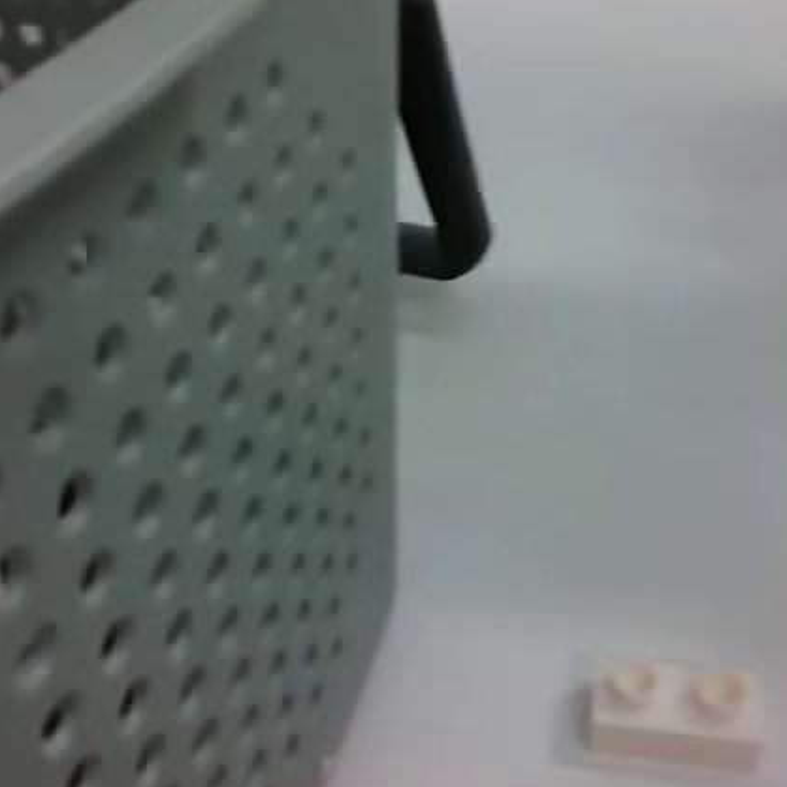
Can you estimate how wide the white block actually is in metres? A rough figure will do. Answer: Best guess: 0.02 metres.
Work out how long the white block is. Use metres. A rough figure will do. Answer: Approximately 0.03 metres.
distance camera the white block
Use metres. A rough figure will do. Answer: 0.22 metres from the camera.
